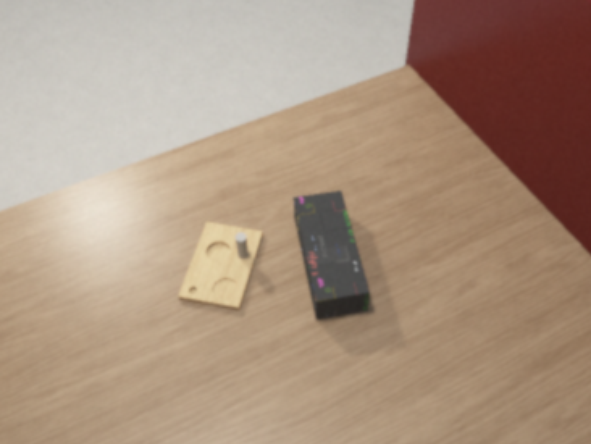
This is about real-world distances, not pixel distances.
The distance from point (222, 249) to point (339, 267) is 22 centimetres.
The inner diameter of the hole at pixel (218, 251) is 4 centimetres.
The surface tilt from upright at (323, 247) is 90°.
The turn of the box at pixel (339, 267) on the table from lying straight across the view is 80°.
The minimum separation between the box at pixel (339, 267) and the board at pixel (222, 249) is 6 centimetres.
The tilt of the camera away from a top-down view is 37°.
